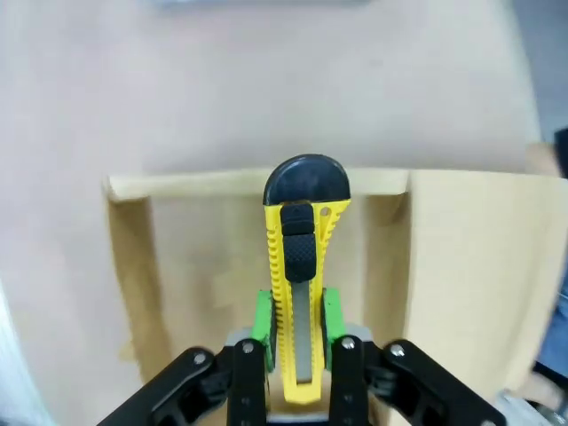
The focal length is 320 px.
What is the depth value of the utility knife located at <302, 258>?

~4.9 inches

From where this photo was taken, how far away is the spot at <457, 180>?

~7.4 inches

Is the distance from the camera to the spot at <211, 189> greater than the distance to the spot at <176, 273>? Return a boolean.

False

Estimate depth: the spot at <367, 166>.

~10.6 inches

